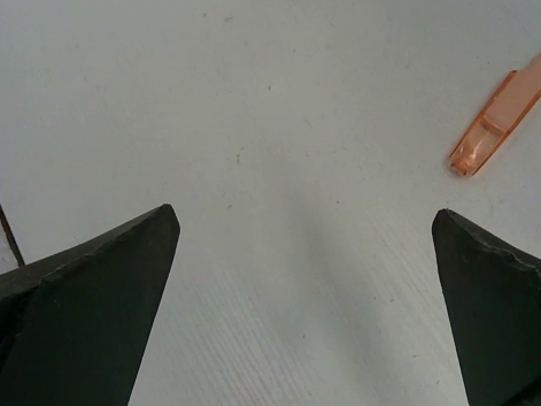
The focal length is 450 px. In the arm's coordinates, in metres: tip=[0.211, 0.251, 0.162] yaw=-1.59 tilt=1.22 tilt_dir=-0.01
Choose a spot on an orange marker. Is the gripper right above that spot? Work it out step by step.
Orange marker: pixel (520, 90)
Spot straight below the gripper: (321, 268)
Gap right in the picture ≈ 0.134 m
Gap up in the picture ≈ 0.117 m
Picture right, in the arm's axes = (cos(yaw), sin(yaw)) = (cos(-1.59), sin(-1.59)) = (-0.019, -1.000)
Picture up, in the arm's axes = (-sin(yaw), cos(yaw)) = (1.000, -0.019)
Move = gap right × picture right + gap up × picture up = 0.134 × (-0.019, -1.000) + 0.117 × (1.000, -0.019) = (0.114, -0.136) m
Goal = tip + move = (0.211, 0.251) + (0.114, -0.136) = (0.325, 0.115) m
Distance to move = √(0.114² + (-0.136)²) = 0.177 m
Lined up (within 0.02 m)? 0.177 ≥ 0.02, so no
